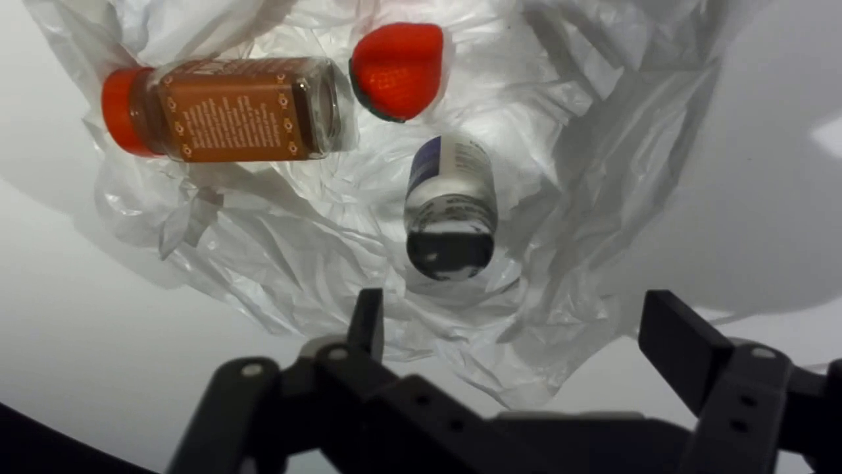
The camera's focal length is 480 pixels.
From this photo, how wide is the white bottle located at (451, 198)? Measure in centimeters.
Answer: A gripper closing on the white bottle located at (451, 198) needs an opening of about 4.0 cm.
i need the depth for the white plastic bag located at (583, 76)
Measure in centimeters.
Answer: The white plastic bag located at (583, 76) has a depth from the camera of 23.1 cm.
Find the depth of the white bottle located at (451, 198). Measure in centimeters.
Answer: Along the camera's viewing axis, the white bottle located at (451, 198) is 20.7 cm out.
